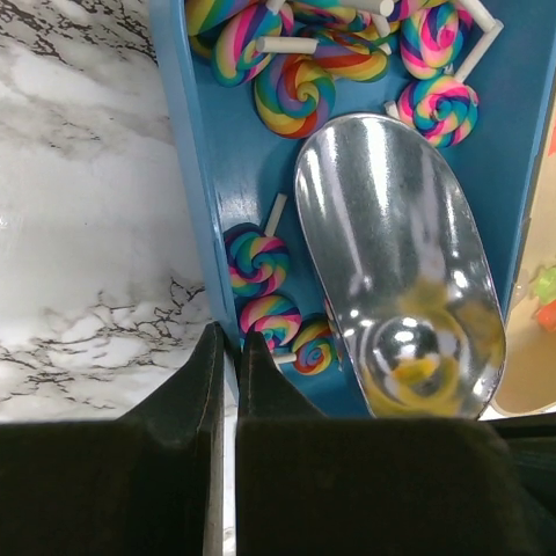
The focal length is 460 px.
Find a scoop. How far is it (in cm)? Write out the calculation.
Pixel: (385, 214)
Edges: (325, 294), (481, 243)
Size in pixels = √((481 − 325)² + (294 − 243)²) = 164 px
Real size ≈ 5.4 cm
Distance = focal length × real size / size in pixels = 460 × 5.4 / 164 = 15.1 cm
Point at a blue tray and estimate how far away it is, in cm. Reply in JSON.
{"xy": [235, 165], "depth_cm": 14.3}
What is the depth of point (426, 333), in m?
0.157
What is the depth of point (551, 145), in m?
0.185
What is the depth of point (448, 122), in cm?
14.7
